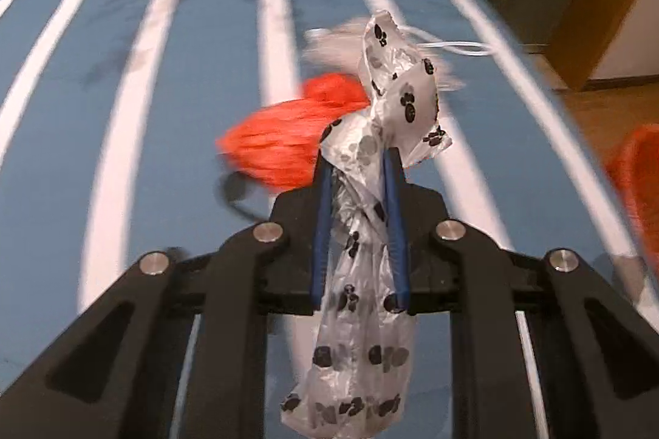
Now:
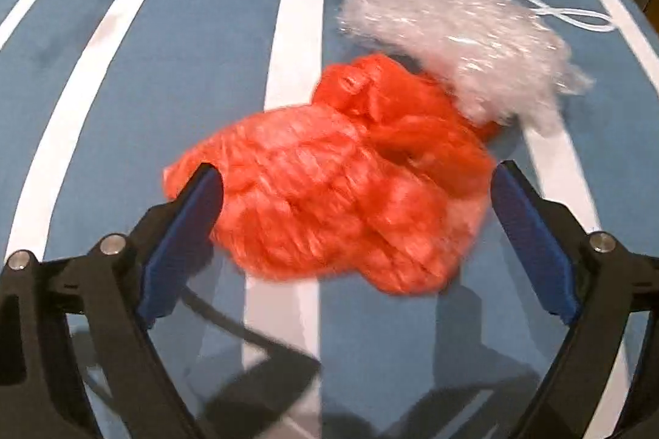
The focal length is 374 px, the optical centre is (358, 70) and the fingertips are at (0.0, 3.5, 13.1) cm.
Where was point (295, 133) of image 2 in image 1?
[299, 113]
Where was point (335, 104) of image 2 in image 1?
[317, 98]
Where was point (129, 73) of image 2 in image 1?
[167, 90]
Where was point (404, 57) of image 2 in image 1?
[350, 74]
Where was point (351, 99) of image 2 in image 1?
[324, 95]
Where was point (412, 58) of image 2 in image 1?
[355, 75]
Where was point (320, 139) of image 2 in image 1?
[312, 116]
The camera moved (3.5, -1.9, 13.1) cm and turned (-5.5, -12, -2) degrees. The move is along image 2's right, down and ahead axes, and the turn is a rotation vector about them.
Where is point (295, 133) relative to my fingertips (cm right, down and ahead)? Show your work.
Match in image 1: (299, 113)
Lens distortion: small
Without the rotation = (299, 113) rotated by (5.5, 12, 2) degrees = (377, 76)
Parallax in x = 377 - 295 = 82 px
Pixels from centre = 377 - 358 = 19 px
Depth = (focal length * move right - pixels from centre * move ahead) / parallax = (374 * 3.5 - 19 * 13.1) / 82 = (1309 - 248.9) / 82 = 1060.1 / 82 = 12.9 cm
Right of the camera = (x - centre x) * depth / focal length = (295 - 358) * 12.9 / 374 = -2.2 cm
Down from the camera = (y - centre y) * depth / focal length = (133 - 70) * 12.9 / 374 = 2.2 cm
From the fingertips = (right, down, depth) - fingertips = (-2.2, 2.2, 12.9) - (0.0, 3.5, 13.1) = (-2.2, -1.3, -0.2) cm
Between the fingers? maybe
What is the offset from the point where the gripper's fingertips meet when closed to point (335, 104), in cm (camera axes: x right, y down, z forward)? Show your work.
Match in image 1: (317, 98)
Lens distortion: small
Without the rotation = (317, 98) rotated by (5.5, 12, 2) degrees = (395, 62)
Parallax in x = 395 - 335 = 60 px
Pixels from centre = 395 - 358 = 37 px
Depth = (focal length * move right - pixels from centre * move ahead) / parallax = (374 * 3.5 - 37 * 13.1) / 60 = (1309 - 484.7) / 60 = 824.3 / 60 = 13.7 cm
Right of the camera = (x - centre x) * depth / focal length = (335 - 358) * 13.7 / 374 = -0.8 cm
Down from the camera = (y - centre y) * depth / focal length = (104 - 70) * 13.7 / 374 = 1.2 cm
From the fingertips = (right, down, depth) - fingertips = (-0.8, 1.2, 13.7) - (0.0, 3.5, 13.1) = (-0.8, -2.3, 0.6) cm
Between the fingers? no
